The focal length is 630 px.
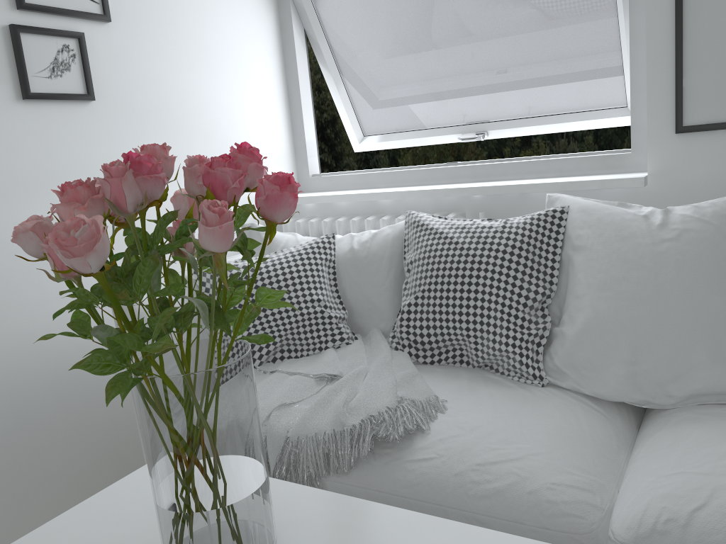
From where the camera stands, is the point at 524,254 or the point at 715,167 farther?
the point at 715,167

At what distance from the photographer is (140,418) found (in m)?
0.84

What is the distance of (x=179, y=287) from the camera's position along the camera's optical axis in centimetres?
72

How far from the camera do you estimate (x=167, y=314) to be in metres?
0.71

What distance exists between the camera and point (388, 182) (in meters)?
2.53

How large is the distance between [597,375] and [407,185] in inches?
47.6

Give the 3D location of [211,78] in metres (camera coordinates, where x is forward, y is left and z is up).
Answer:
(2.31, 0.56, 0.71)

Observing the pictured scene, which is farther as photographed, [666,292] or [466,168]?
[466,168]

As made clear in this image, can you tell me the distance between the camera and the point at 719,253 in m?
1.45

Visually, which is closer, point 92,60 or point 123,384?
point 123,384

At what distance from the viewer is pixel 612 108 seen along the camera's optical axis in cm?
241

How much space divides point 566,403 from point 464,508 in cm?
40

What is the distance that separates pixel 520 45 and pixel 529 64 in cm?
8

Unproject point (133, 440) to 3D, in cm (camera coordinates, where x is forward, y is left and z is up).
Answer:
(203, 74, -54)

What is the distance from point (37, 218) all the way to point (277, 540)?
57 centimetres

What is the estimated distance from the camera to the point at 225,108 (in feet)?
7.77

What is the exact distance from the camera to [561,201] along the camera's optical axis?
1784 mm

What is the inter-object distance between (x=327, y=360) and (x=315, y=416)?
306 millimetres

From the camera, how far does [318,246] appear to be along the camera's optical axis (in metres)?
1.96

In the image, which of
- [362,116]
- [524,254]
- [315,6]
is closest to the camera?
[524,254]

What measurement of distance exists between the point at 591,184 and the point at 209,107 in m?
1.36

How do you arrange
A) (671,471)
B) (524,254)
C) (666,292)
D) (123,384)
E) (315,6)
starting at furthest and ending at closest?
(315,6), (524,254), (666,292), (671,471), (123,384)

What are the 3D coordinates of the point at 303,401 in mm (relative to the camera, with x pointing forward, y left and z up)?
(1584, 149, -326)
